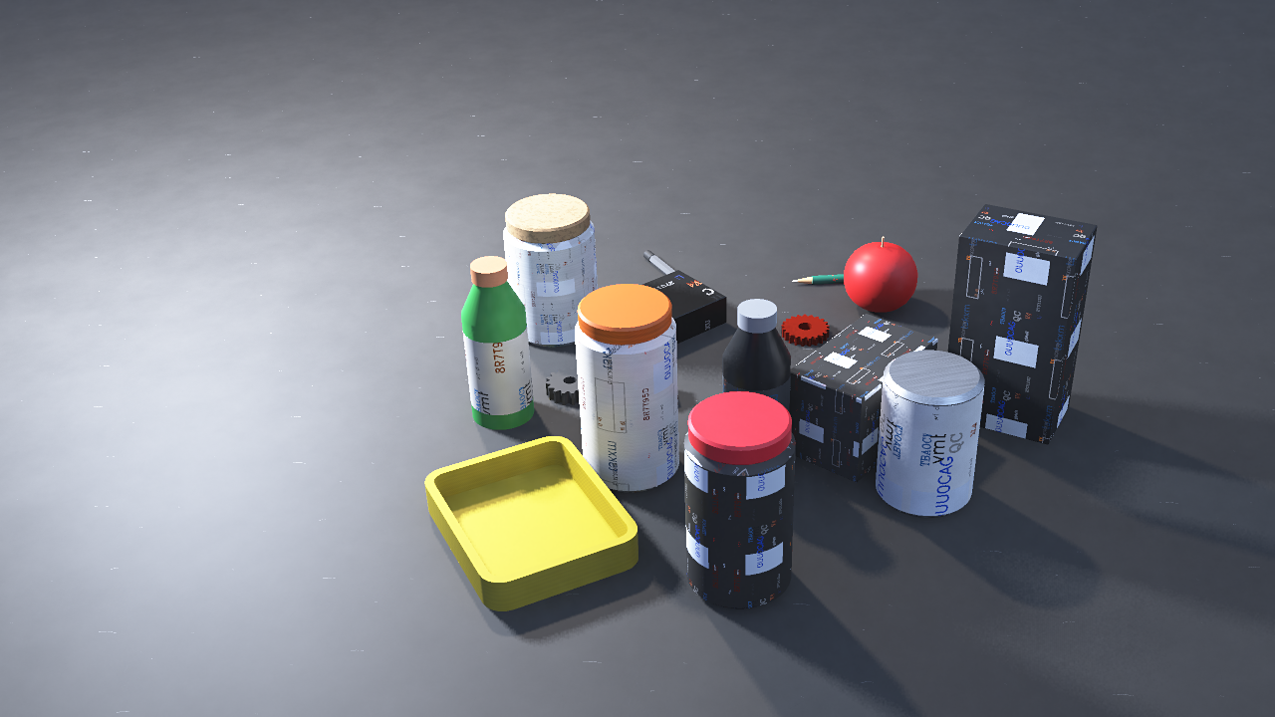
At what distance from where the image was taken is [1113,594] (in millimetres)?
976

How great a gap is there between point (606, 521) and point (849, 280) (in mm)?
386

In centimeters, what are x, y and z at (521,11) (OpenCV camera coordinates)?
(-18.1, -54.1, 215.4)

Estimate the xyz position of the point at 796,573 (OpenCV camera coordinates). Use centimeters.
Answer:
(11.6, 15.6, 100.6)

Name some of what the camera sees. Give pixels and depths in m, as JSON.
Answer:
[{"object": "box", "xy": [1021, 315], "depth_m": 1.085}, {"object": "bottle", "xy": [496, 348], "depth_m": 1.133}]

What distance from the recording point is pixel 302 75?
6.368 ft

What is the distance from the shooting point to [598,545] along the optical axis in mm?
999

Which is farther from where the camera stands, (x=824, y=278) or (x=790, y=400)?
(x=824, y=278)

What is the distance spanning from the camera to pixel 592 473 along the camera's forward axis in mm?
1073

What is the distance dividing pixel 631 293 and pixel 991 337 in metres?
0.295

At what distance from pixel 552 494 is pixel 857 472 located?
0.241 metres

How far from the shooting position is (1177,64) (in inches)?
73.32

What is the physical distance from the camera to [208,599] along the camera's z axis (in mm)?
1003

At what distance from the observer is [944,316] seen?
131.3 centimetres

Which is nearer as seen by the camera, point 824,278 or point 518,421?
point 518,421

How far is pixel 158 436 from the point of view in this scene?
1184mm

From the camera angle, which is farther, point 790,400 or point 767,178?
point 767,178

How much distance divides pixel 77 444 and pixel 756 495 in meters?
0.615
